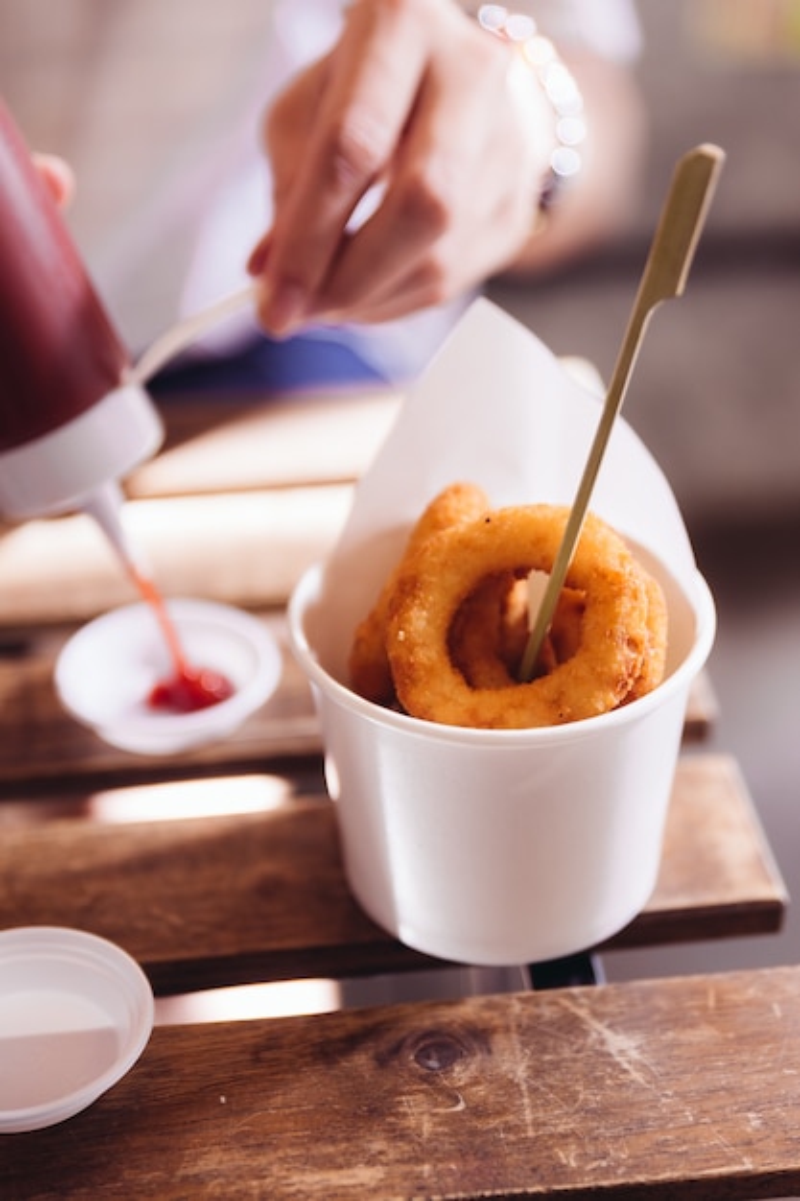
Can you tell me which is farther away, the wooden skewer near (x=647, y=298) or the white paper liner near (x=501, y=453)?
white paper liner
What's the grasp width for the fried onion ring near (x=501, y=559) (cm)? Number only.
6.5
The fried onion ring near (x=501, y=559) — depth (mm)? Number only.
482
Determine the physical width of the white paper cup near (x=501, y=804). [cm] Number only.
10.8
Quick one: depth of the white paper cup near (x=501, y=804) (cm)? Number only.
45.7
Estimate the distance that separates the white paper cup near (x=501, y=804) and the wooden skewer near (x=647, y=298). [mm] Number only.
126
